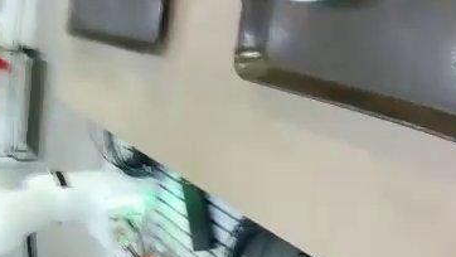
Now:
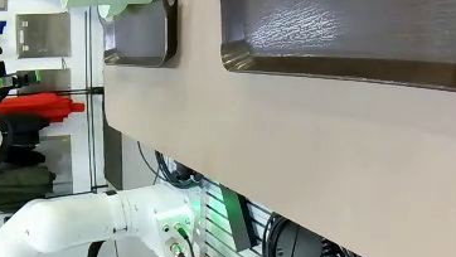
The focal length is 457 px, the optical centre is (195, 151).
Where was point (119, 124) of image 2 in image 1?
[78, 103]
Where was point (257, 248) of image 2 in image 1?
[216, 252]
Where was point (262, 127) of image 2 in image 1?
[269, 143]
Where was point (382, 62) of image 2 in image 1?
[434, 112]
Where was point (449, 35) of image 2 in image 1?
out of view
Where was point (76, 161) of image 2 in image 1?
out of view
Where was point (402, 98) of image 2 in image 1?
[446, 150]
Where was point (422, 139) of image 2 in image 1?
out of view
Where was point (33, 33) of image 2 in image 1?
out of view
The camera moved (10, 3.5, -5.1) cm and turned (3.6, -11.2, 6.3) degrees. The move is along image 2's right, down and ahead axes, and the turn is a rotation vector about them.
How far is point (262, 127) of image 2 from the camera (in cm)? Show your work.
Same point in image 1: (269, 143)
Lens distortion: small
Corrected for the turn = (269, 143) rotated by (-3.6, 11.2, -6.3) degrees = (365, 158)
Parallax in x = 365 - 262 = 103 px
Pixels from centre = 365 - 195 = 170 px
Depth = (focal length × move right - pixels from centre × move ahead) / parallax = (457 × 10 - 170 × (-5.1)) / 103 = (4570 - (-867)) / 103 = 5437 / 103 = 52.8 cm
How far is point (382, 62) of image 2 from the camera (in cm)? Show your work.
Same point in image 1: (434, 112)
Lens distortion: too large to triangulate
Estimated depth ≈ 34.3 cm
